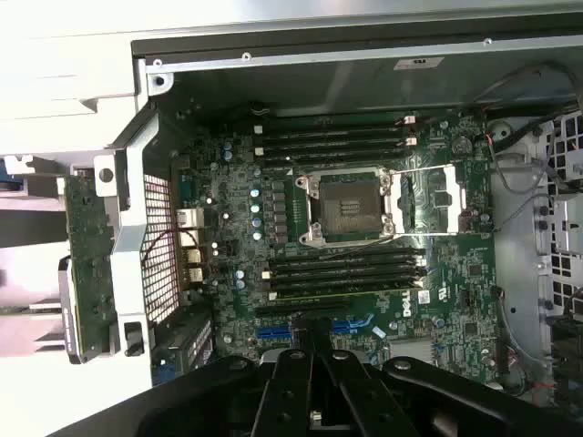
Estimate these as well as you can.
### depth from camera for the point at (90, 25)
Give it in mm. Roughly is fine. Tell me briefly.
The depth is 196 millimetres.

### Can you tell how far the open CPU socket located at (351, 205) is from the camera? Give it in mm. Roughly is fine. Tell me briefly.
351 millimetres or so.

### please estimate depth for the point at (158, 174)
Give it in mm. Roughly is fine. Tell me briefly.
Maybe 283 millimetres.

